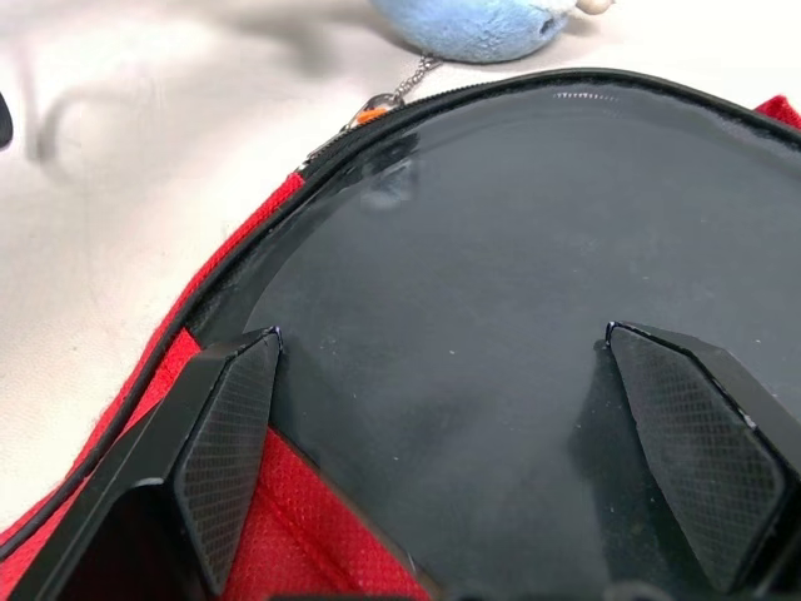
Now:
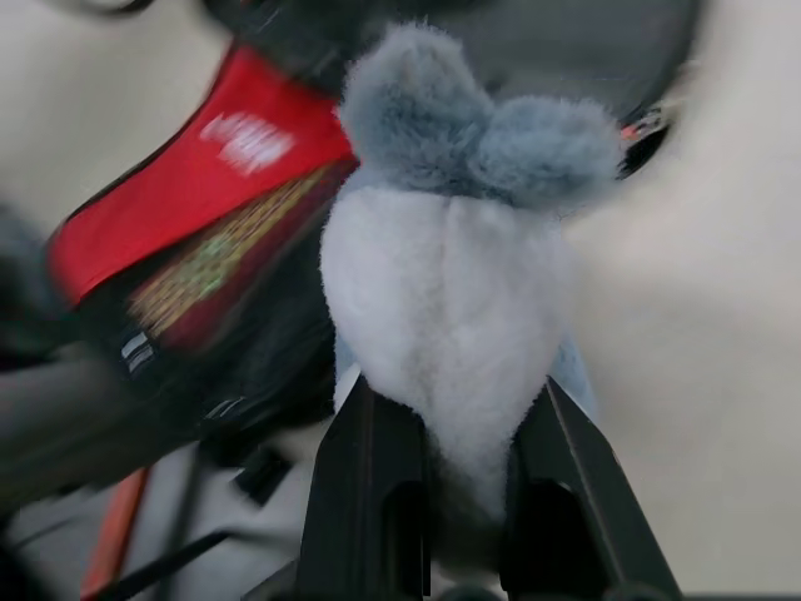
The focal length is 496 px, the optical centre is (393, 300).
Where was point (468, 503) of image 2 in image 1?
moved
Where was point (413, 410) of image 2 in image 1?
moved
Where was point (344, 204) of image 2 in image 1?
moved
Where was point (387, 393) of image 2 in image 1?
moved
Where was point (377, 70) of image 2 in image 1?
out of view
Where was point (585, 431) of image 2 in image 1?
on the gripper
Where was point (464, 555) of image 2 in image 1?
moved
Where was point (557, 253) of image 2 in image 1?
moved
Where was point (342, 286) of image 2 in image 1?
moved
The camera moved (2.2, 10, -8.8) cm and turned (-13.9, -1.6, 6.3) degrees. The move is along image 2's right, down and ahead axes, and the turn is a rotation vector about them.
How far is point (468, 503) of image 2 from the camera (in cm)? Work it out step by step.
Same point in image 1: it moved, so can't triangulate
Depth by eye ≈ 6.4 cm
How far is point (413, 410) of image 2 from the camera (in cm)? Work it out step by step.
Same point in image 1: it moved, so can't triangulate
Depth by eye ≈ 6.4 cm
